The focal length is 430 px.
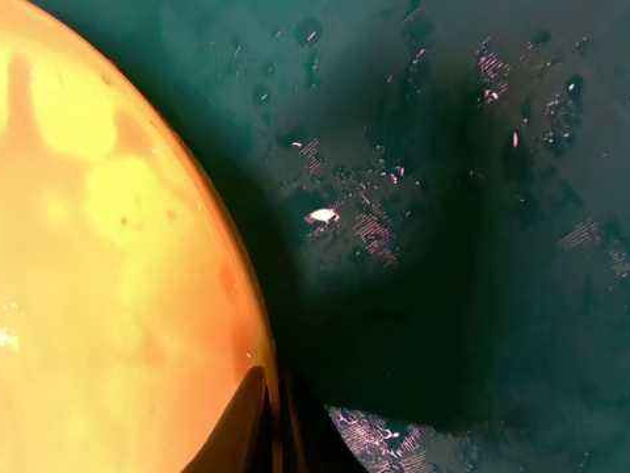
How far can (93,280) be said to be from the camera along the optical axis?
10.0cm

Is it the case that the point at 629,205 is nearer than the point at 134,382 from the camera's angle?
Yes

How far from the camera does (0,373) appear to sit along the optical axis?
0.371 ft

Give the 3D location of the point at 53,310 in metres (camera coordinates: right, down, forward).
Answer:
(-0.069, 0.019, 0.105)

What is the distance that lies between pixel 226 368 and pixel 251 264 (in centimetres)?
2.5

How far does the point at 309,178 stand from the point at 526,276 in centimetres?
4.7

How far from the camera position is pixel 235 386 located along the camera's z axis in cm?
9.6

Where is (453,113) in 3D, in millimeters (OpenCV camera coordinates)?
(26, -23, 82)

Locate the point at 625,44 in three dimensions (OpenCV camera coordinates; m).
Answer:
(0.051, -0.032, 0.075)

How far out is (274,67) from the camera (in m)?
0.088

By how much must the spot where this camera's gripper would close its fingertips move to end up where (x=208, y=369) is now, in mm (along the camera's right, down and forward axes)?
(-16, -3, 3)

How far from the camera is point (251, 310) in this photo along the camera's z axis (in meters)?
0.094

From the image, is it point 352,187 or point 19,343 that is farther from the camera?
point 19,343

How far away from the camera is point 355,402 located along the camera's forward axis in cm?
9.8

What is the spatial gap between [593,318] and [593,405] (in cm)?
1.8

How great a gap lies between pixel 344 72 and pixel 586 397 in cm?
7.9

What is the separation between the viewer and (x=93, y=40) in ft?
0.310

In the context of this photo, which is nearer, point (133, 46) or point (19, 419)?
point (133, 46)

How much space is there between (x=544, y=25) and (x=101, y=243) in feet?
0.330

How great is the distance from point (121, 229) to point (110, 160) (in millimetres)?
16

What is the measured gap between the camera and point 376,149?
0.284 ft

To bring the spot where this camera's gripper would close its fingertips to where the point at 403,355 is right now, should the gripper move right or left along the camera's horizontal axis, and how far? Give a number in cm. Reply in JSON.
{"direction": "right", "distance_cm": 2.8}

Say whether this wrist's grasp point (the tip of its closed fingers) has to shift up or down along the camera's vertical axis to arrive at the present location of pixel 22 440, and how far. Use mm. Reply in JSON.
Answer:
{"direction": "down", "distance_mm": 25}

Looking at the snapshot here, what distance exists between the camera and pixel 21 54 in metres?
0.094

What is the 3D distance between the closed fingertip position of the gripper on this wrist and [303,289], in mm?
24
